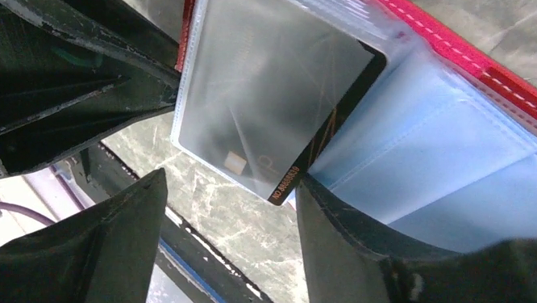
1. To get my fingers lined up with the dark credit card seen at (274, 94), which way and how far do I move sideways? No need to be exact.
The sideways correction needed to align the end effector with the dark credit card seen at (274, 94) is 16 mm right.
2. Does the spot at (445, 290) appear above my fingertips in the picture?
No.
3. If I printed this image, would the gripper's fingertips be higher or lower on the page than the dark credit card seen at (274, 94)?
In the image, the gripper's fingertips appear lower than the dark credit card seen at (274, 94).
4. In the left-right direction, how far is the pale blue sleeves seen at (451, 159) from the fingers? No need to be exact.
The left/right displacement of the pale blue sleeves seen at (451, 159) relative to the tool tip is 64 mm right.
